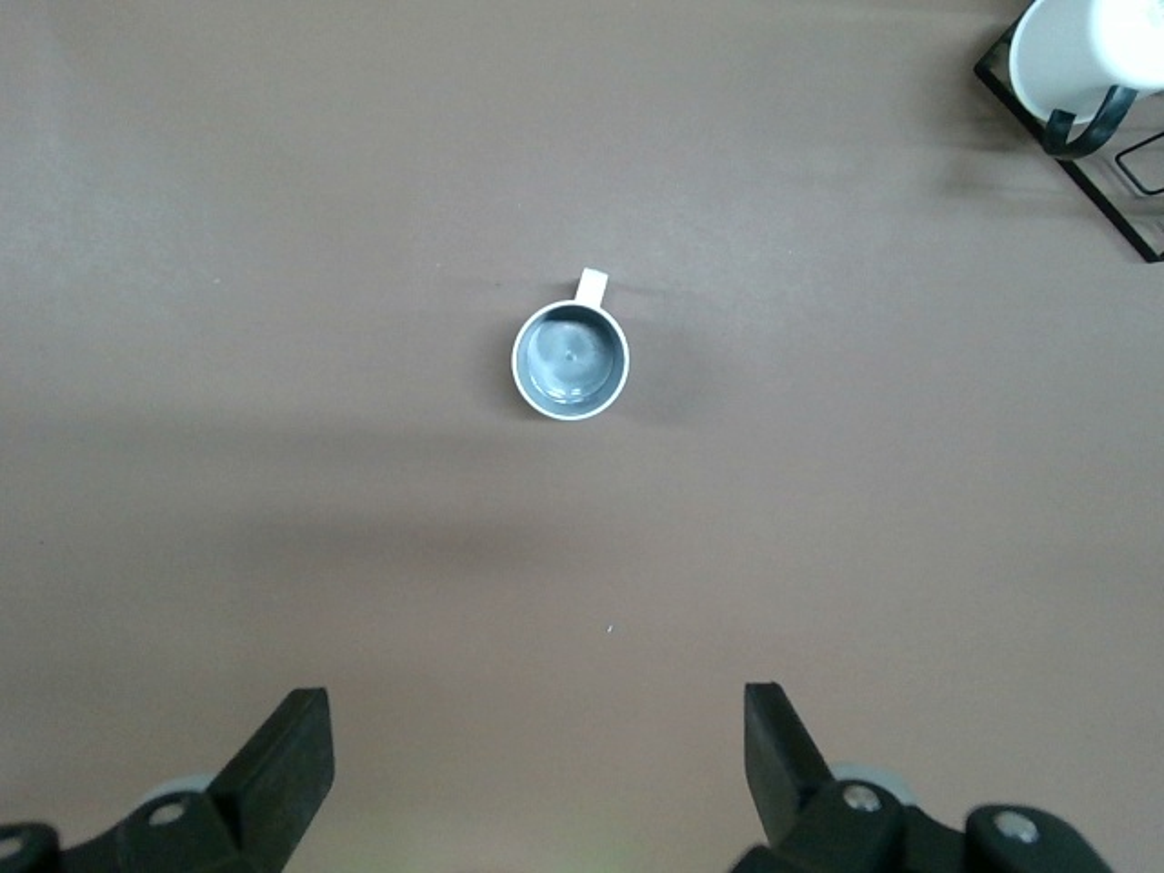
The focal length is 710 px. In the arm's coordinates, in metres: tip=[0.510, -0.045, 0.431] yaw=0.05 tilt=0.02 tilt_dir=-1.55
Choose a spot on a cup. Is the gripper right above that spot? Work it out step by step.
Cup: at (571, 353)
Spot straight below the gripper: (569, 437)
Error right in the picture ≈ 0.005 m
Error up in the picture ≈ 0.072 m
Picture right, in the arm's axes = (cos(yaw), sin(yaw)) = (cos(0.05), sin(0.05)) = (0.999, 0.050)
Picture up, in the arm's axes = (-sin(yaw), cos(yaw)) = (-0.050, 0.999)
Move = error right · picture right + error up · picture up = 0.005 · (0.999, 0.050) + 0.072 · (-0.050, 0.999) = (0.001, 0.072) m
Goal = tip + move = (0.510, -0.045) + (0.001, 0.072) = (0.511, 0.027) m
Distance to move = √(0.001² + 0.072²) = 0.072 m
Lined up (within 0.02 m)? 0.072 ≥ 0.02, so no
